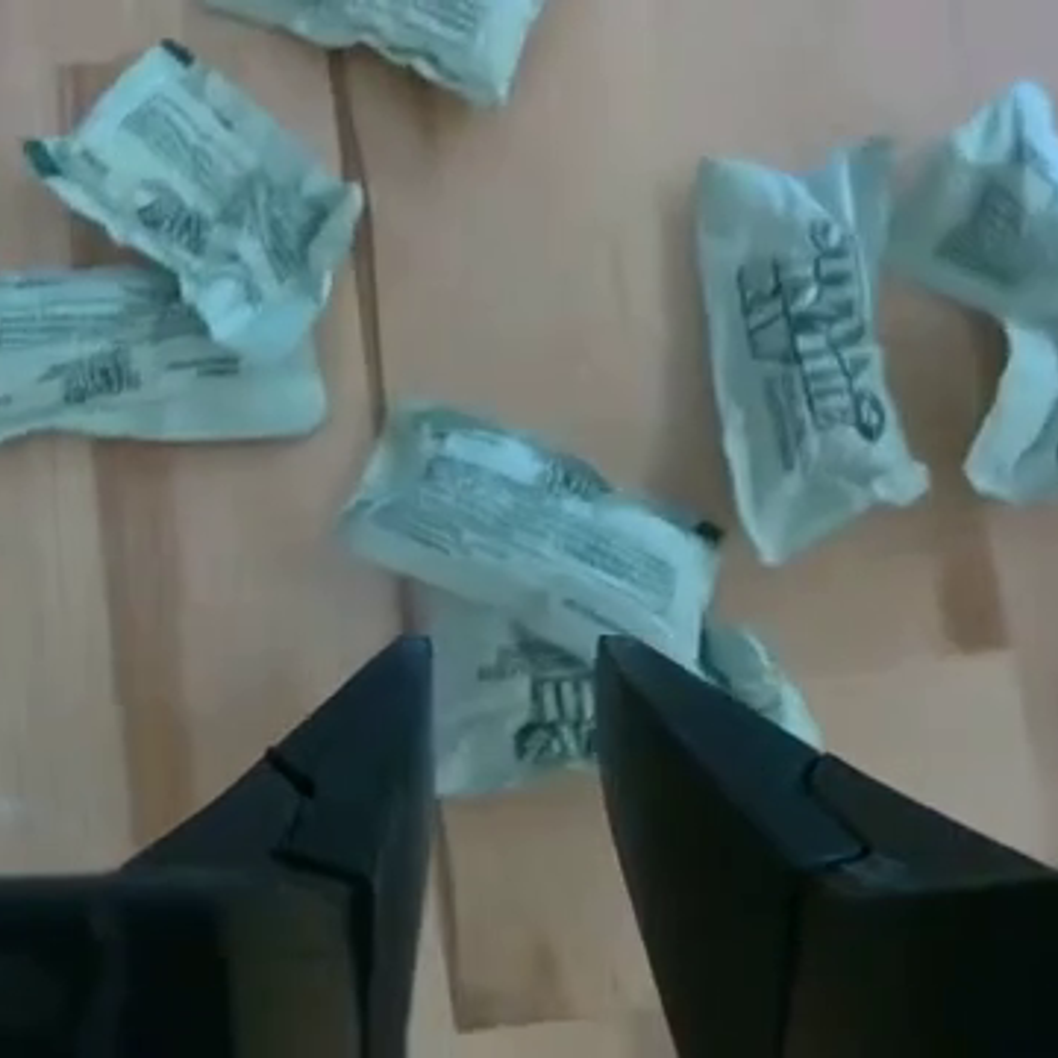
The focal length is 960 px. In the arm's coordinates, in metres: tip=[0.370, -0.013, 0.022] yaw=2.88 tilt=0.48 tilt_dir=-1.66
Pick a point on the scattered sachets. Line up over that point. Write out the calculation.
Scattered sachets: pixel (521, 527)
Going straight down, the gripper lands at: (532, 678)
Offset right in the picture ≈ -0.001 m
Offset up in the picture ≈ 0.020 m
Picture right, in the arm's axes = (cos(yaw), sin(yaw)) = (cos(2.88), sin(2.88)) = (-0.966, 0.259)
Picture up, in the arm's axes = (-sin(yaw), cos(yaw)) = (-0.259, -0.966)
Move = offset right · picture right + offset up · picture up = -0.001 · (-0.966, 0.259) + 0.020 · (-0.259, -0.966) = (-0.004, -0.020) m
New position = tip + move = (0.370, -0.013) + (-0.004, -0.020) = (0.366, -0.033) m
Distance to move = √((-0.004)² + (-0.020)²) = 0.02040 m
Lined up before moving (within 0.02 m)? 0.02040 ≥ 0.02, so no
